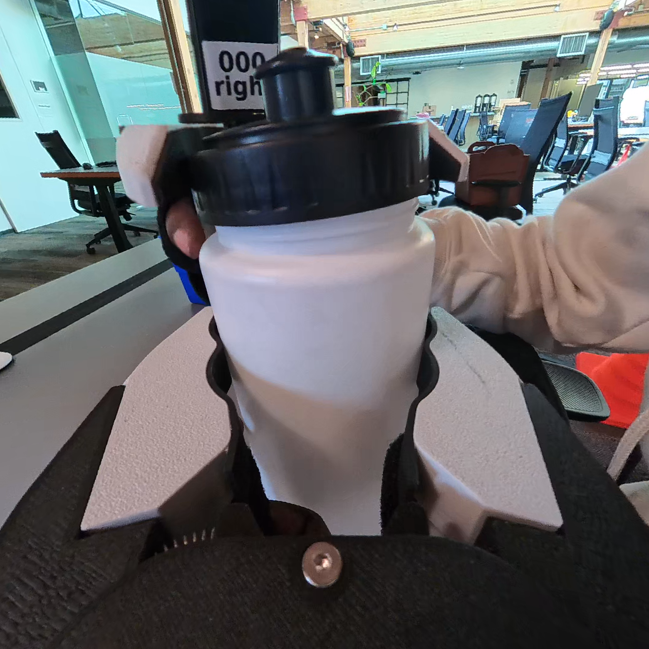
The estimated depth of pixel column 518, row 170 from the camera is 72.2 inches.
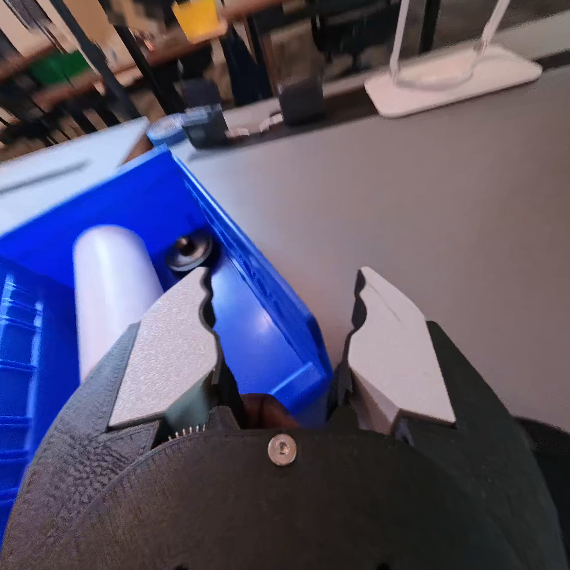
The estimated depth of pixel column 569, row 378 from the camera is 6.2 inches.
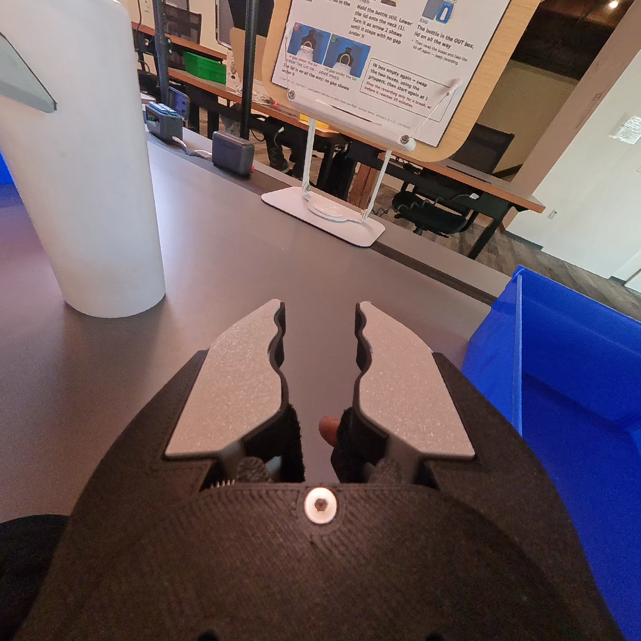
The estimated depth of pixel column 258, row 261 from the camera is 13.4 inches.
